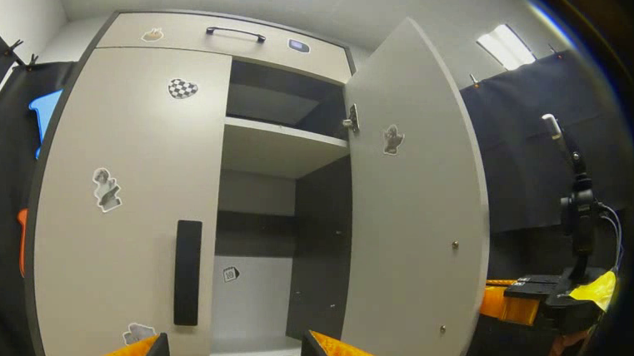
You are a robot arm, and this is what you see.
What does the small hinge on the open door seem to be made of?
It seems to be made of metal.
Out of the dark vertical handle at (187, 271) and pixel (317, 73), which one is the farther away?
Pixel (317, 73).
Along the viewing direction, how far away is pixel (445, 262)? Round it. Spell it out.
Twenty-six centimetres.
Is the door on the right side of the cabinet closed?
No, it's open.
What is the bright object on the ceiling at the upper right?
A ceiling light
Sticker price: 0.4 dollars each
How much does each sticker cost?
Each sticker costs 0.4 dollars.
How far is pixel (232, 323) from me, looking through this camera? Round it. Spell it out.
Fifty-five centimetres.
